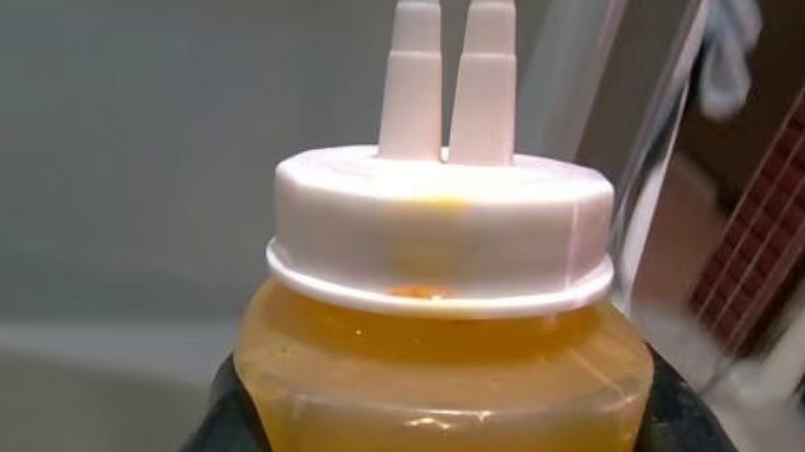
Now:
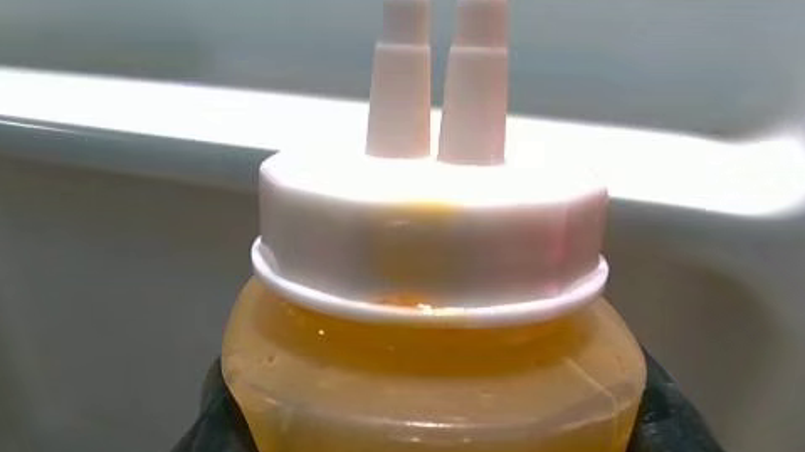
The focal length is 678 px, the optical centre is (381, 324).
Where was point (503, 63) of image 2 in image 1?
moved
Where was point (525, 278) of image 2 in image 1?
moved
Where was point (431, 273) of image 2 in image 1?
moved
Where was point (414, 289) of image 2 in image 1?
moved
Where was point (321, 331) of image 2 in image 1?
moved
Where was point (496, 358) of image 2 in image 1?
moved
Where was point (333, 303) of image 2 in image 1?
moved
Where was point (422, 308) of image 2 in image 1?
moved
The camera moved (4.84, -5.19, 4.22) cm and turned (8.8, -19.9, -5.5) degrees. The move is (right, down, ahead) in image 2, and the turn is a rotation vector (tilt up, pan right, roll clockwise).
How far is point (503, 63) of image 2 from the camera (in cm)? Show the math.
Match in image 1: it moved, so can't triangulate
Estimated depth ≈ 6.4 cm
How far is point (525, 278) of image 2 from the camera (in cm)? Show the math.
Match in image 1: it moved, so can't triangulate
Estimated depth ≈ 6.0 cm
